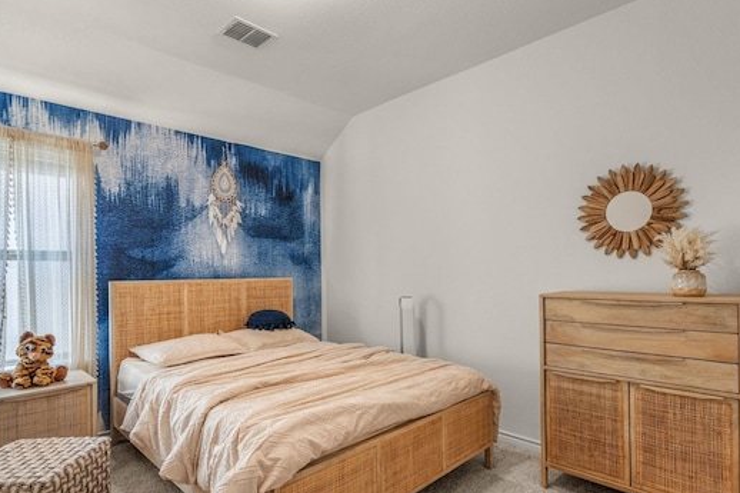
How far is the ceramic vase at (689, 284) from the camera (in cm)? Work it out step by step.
Edge pixels: (670, 283), (707, 283)
Actual size ~ 17.7 cm
Size in pixels = 707 - 670 = 37 px
Focal length ~ 430 px
Depth = focal length * actual size / size in pixels = 430 * 17.7 / 37 = 205.7 cm
